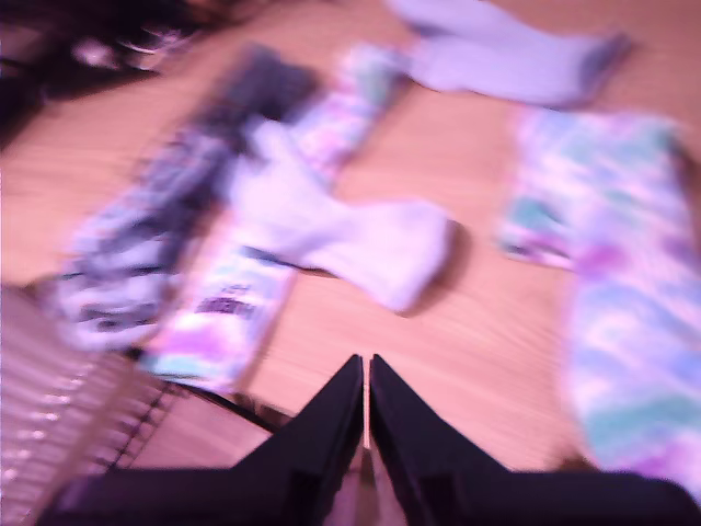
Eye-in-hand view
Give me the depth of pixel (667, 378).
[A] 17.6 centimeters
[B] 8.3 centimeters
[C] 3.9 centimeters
[A]
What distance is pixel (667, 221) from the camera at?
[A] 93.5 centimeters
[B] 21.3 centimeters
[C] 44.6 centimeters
[B]
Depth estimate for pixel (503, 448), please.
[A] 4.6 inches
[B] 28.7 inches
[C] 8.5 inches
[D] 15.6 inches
[C]
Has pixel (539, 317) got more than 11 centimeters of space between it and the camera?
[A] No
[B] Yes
[B]
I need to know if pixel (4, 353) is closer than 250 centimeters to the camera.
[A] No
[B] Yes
[B]
